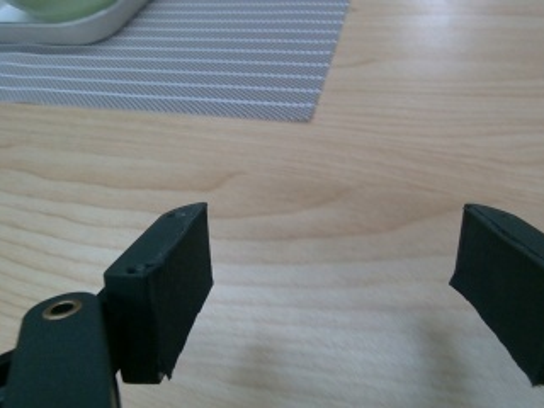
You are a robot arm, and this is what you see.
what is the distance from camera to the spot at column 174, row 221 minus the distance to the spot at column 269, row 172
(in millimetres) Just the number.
-80

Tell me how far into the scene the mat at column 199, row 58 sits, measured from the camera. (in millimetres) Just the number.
241

